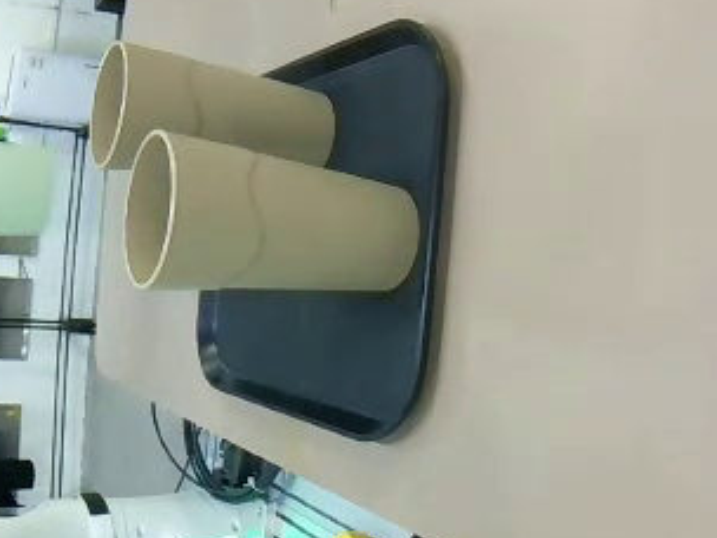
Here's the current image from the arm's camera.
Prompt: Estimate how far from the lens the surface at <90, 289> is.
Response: The camera is separated from the surface at <90, 289> by 418.7 centimeters.

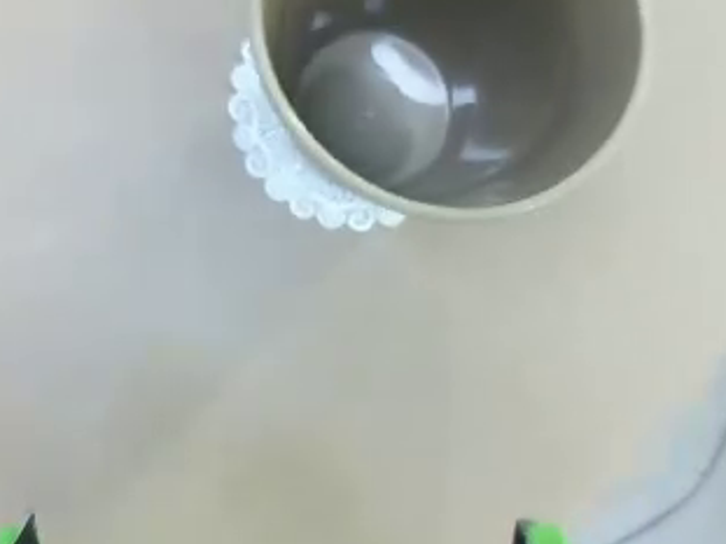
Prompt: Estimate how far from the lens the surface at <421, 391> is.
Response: The camera is separated from the surface at <421, 391> by 33.6 centimeters.

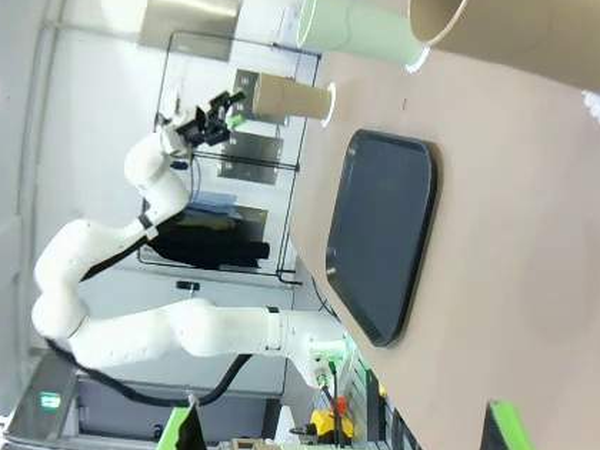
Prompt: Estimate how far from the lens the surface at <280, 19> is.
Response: The camera is separated from the surface at <280, 19> by 419.3 centimeters.

